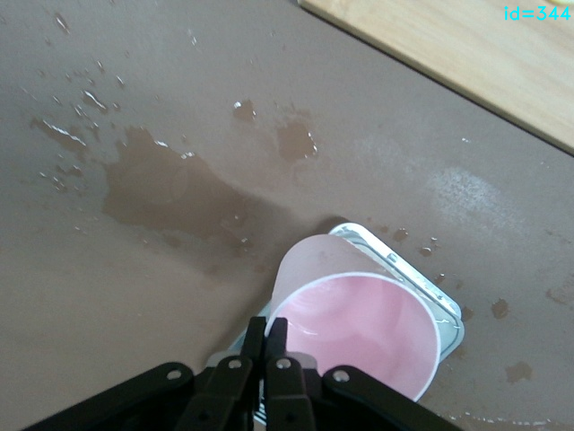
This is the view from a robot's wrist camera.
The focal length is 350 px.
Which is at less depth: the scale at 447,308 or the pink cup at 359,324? The pink cup
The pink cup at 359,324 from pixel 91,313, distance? ~249 mm
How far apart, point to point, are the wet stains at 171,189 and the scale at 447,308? ~253 mm
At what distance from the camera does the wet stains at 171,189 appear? ~291 mm
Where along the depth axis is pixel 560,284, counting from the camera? ~324 mm
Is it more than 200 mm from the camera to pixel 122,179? Yes
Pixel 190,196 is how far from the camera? ~293 mm
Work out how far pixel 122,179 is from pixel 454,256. ~297 mm
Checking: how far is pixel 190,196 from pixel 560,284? ~349 mm
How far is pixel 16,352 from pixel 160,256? ~171 mm
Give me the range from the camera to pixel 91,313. ~317 mm
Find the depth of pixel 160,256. ~305 mm
